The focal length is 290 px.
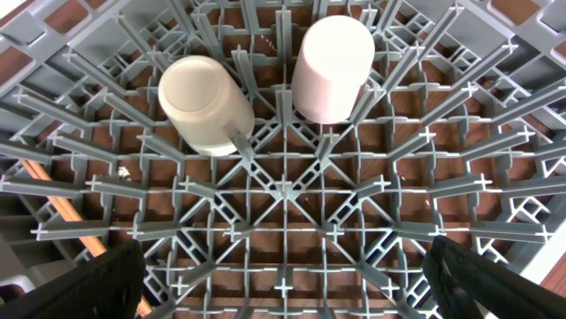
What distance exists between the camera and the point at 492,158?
0.301 metres

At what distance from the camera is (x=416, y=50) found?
24.1 centimetres

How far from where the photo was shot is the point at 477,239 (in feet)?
0.936

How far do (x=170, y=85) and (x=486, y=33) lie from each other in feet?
1.020

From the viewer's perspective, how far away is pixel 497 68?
311mm

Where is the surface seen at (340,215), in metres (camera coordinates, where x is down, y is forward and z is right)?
(0.059, 0.294, 0.062)

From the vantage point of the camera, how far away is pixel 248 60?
0.896 ft

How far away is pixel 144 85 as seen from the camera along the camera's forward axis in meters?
0.337

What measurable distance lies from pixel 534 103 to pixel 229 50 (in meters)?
0.312

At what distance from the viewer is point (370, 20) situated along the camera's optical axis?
0.839ft

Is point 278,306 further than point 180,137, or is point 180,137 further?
point 180,137

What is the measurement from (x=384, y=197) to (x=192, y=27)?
0.934 ft

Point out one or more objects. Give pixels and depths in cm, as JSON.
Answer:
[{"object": "white cup", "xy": [205, 105], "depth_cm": 21.8}, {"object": "grey rack", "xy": [283, 185], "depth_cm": 27.0}, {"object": "chopsticks", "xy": [65, 208], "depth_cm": 29.0}, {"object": "pink cup", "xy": [332, 66], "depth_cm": 22.0}]

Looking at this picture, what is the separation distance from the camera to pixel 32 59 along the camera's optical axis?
0.925ft

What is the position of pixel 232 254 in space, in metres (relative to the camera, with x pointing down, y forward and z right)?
(0.098, 0.291, -0.049)

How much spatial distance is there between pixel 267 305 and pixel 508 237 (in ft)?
0.767

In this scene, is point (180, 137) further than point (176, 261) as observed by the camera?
Yes
